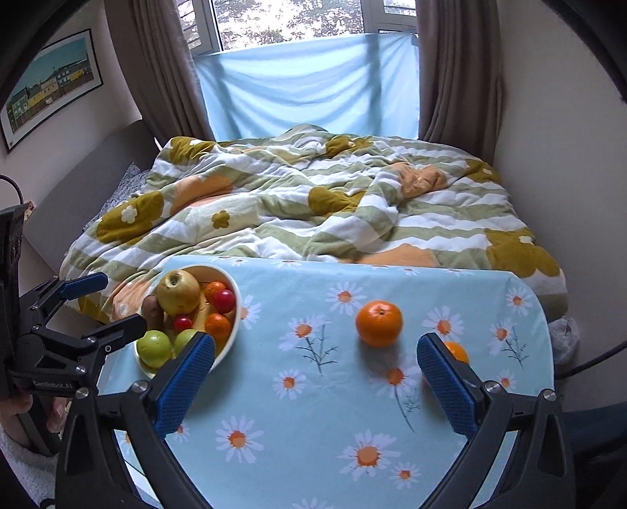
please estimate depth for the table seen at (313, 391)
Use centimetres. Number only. 26.0
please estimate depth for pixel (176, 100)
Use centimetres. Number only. 99.4
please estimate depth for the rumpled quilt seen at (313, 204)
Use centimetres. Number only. 72.1
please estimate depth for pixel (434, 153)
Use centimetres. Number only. 92.9
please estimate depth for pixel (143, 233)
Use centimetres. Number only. 77.1
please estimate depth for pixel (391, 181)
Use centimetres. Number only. 71.9
